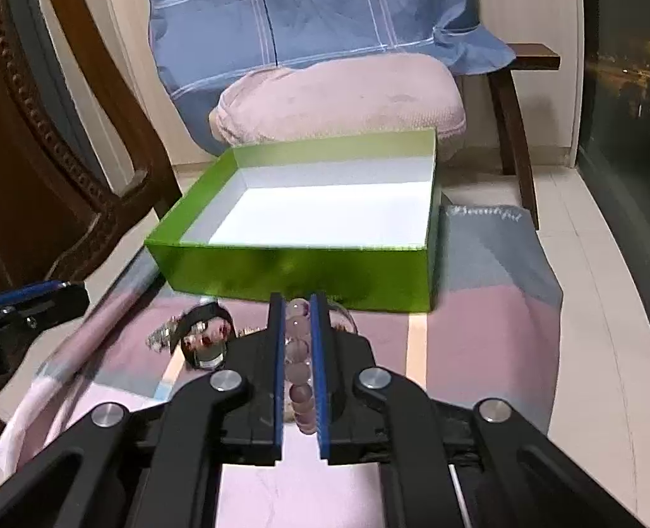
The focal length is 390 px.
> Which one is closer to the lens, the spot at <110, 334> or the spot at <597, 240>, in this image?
spot at <110, 334>
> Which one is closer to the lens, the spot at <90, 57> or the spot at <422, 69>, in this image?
spot at <90, 57>
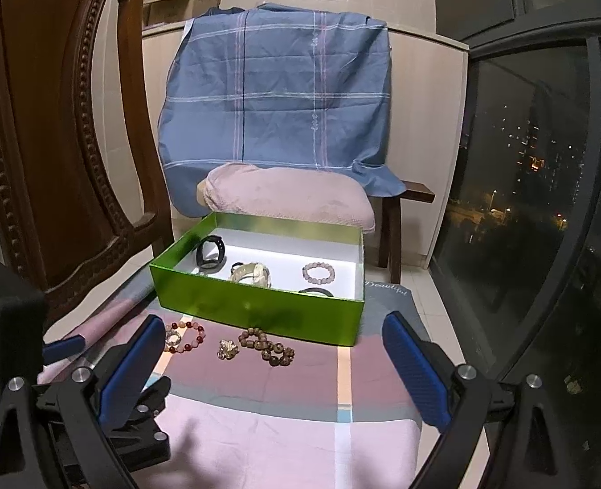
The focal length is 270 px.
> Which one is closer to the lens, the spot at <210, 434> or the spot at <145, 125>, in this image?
spot at <210, 434>
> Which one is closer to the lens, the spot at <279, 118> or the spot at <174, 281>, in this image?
spot at <174, 281>
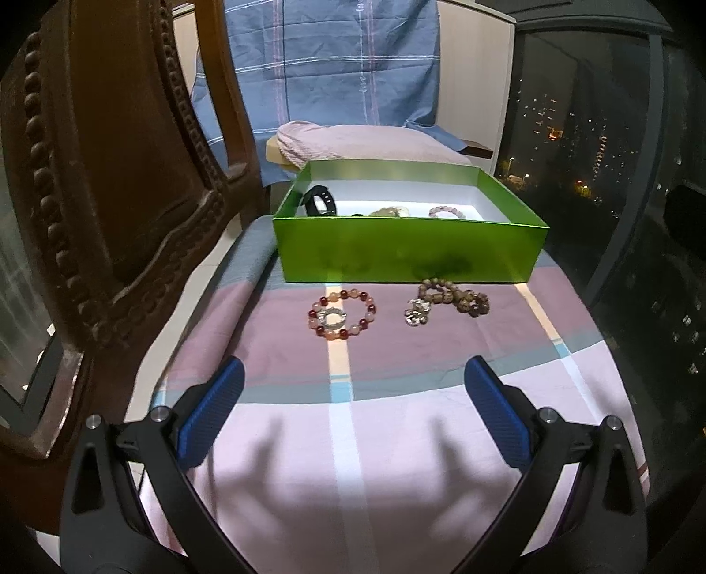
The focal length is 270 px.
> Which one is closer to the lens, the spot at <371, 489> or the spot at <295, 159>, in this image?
spot at <371, 489>
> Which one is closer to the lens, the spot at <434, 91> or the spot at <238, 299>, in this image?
spot at <238, 299>
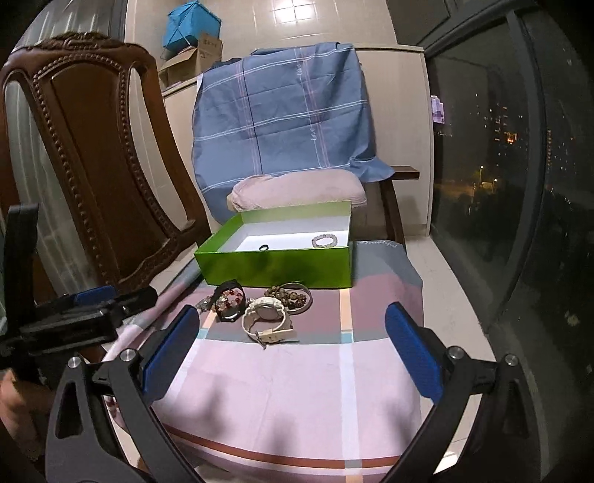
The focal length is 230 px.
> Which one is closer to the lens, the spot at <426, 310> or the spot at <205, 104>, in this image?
spot at <426, 310>
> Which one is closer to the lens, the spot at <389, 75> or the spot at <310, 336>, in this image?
spot at <310, 336>
